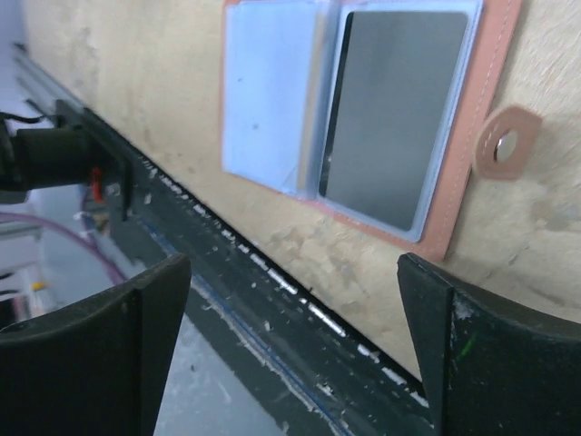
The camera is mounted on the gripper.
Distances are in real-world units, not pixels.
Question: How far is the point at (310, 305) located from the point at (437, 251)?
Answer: Approximately 9.2 cm

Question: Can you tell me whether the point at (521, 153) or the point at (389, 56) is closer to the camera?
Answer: The point at (521, 153)

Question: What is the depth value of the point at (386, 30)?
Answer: Approximately 14.2 cm

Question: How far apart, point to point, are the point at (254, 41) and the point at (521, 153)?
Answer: Approximately 14.3 cm

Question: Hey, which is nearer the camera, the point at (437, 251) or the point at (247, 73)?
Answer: The point at (437, 251)

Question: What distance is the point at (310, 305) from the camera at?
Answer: Approximately 21.7 cm

